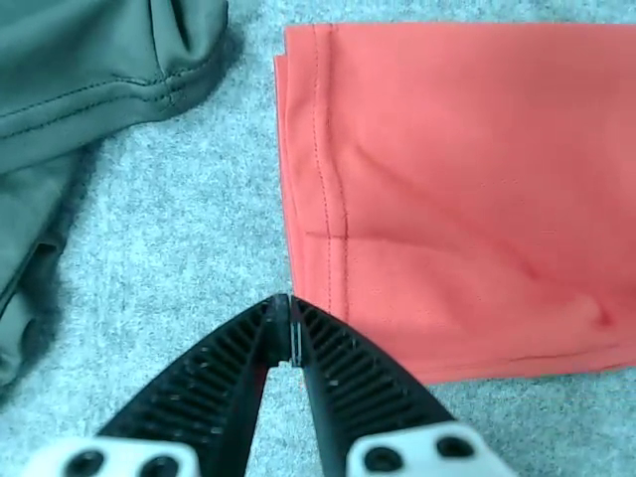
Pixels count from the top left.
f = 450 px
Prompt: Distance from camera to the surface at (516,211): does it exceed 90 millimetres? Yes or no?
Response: Yes

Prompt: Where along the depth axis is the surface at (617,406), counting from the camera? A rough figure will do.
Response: 191 millimetres

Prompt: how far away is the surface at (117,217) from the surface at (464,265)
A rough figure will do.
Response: 144 millimetres

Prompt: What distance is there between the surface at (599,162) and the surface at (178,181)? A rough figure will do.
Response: 168 millimetres

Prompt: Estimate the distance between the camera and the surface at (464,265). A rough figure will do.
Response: 177 millimetres

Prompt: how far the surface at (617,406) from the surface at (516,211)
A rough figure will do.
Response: 97 millimetres

